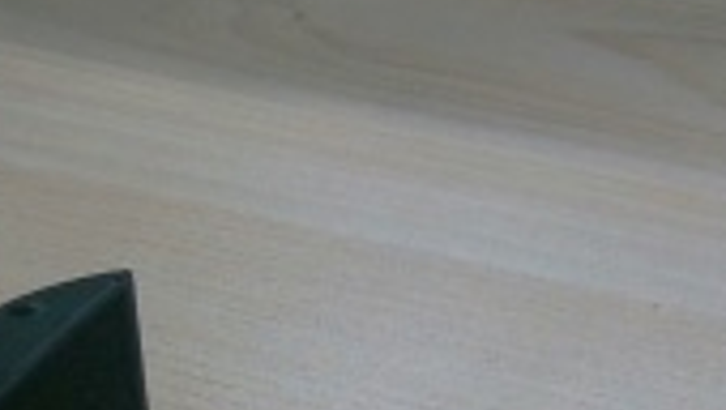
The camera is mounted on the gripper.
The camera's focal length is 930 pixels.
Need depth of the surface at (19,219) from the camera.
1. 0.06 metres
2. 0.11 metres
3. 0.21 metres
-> 3. 0.21 metres
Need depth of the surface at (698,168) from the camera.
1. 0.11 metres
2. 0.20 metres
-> 2. 0.20 metres
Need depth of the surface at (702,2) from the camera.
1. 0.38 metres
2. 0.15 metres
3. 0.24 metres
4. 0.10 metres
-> 3. 0.24 metres
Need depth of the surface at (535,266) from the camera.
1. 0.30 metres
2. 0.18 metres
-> 2. 0.18 metres
